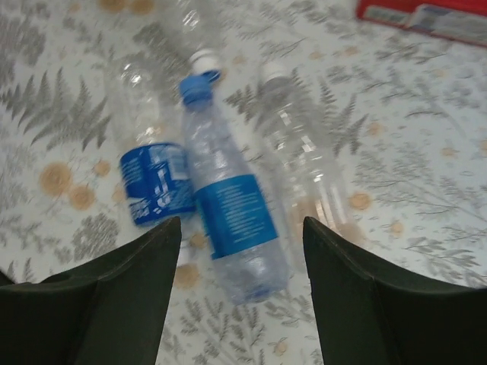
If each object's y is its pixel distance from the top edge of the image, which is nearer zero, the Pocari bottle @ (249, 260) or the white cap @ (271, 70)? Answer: the white cap
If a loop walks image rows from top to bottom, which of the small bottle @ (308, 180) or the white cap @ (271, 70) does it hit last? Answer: the small bottle
